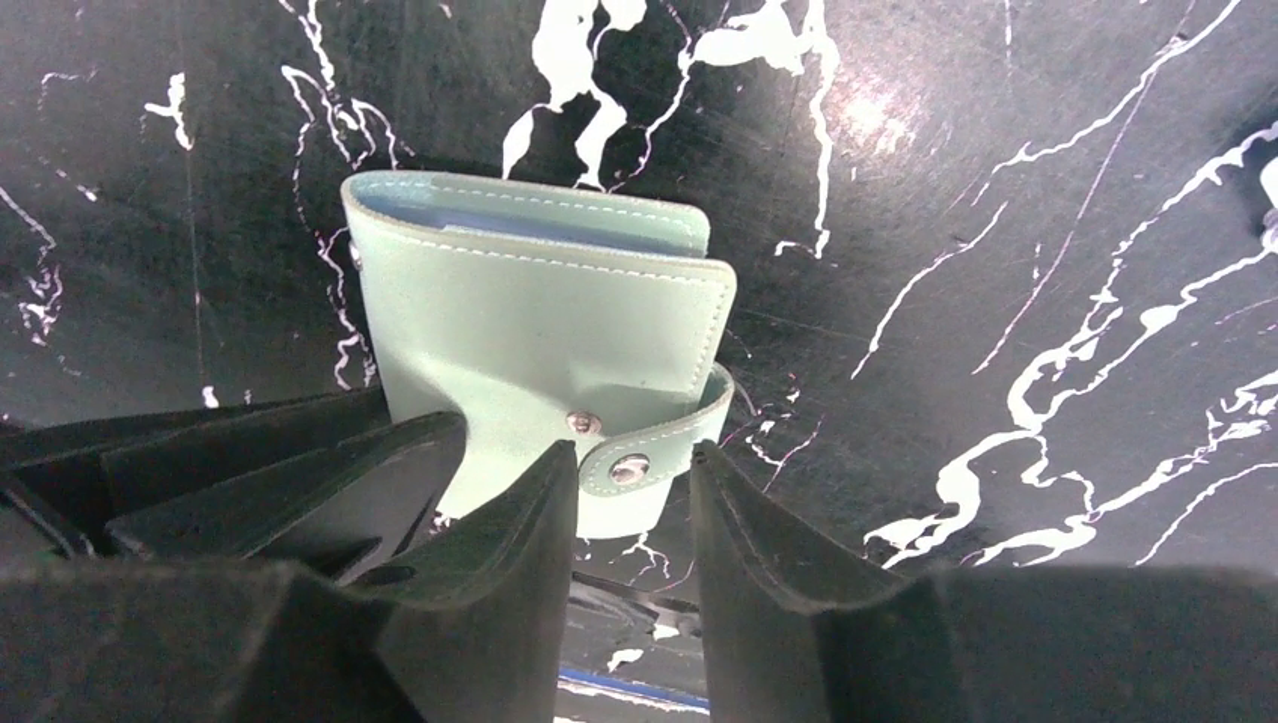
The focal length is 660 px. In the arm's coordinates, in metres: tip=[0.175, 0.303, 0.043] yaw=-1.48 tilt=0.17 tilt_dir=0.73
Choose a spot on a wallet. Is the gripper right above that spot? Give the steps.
Wallet: at (547, 292)
Spot straight below the gripper: (637, 410)
Offset right in the image ≈ -0.019 m
Offset up in the image ≈ 0.036 m
Image right, in the arm's axes = (cos(yaw), sin(yaw)) = (cos(-1.48), sin(-1.48)) = (0.091, -0.996)
Image up, in the arm's axes = (-sin(yaw), cos(yaw)) = (0.996, 0.091)
Move = offset right * image right + offset up * image up = -0.019 * (0.091, -0.996) + 0.036 * (0.996, 0.091) = (0.034, 0.022) m
New position = tip + move = (0.175, 0.303) + (0.034, 0.022) = (0.209, 0.325) m
Length of the move = sqrt(0.034^2 + 0.022^2) = 0.040 m
Lined up (within 0.02 m)? 0.040 >= 0.02, so no
